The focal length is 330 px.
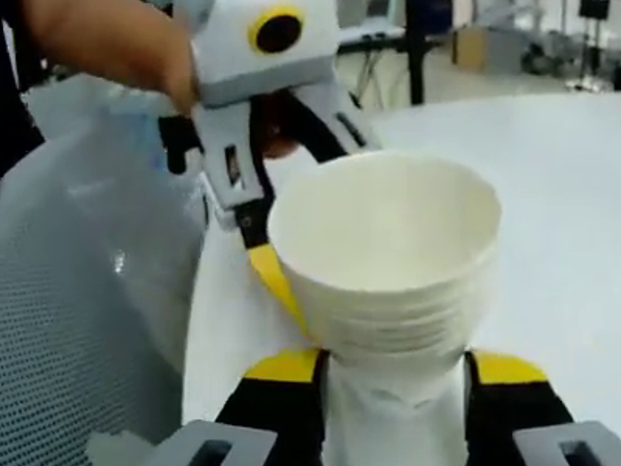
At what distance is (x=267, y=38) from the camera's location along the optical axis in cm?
13.3

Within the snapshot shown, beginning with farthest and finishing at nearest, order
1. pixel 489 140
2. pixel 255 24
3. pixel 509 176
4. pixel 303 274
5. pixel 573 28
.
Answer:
pixel 573 28
pixel 489 140
pixel 509 176
pixel 255 24
pixel 303 274

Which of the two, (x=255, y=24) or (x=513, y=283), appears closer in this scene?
(x=255, y=24)

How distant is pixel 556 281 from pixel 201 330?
261mm

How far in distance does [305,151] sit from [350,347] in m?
0.403

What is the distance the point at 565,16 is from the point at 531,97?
5.366 metres

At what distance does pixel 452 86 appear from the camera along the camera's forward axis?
3578 millimetres

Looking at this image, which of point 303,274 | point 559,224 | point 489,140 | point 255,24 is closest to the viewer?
point 303,274

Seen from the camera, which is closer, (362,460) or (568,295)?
(362,460)

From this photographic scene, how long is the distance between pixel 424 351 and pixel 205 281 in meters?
0.223

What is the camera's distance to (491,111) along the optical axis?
0.504m

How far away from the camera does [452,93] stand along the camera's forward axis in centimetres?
328.8

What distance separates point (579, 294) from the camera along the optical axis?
17.0 cm

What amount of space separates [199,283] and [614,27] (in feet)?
19.784

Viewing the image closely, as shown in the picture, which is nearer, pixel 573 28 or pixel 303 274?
pixel 303 274

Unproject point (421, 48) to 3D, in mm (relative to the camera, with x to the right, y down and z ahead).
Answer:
(229, -410, 618)

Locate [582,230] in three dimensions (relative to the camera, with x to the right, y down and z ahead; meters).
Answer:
(0.236, 0.003, 0.216)

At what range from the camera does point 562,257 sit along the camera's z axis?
201mm

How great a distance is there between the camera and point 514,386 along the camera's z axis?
73mm

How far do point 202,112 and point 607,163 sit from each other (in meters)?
0.463

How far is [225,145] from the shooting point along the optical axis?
16.4 centimetres

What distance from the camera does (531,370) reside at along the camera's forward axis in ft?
0.254

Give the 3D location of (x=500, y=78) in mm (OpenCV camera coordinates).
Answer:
(2689, -2283, 3835)
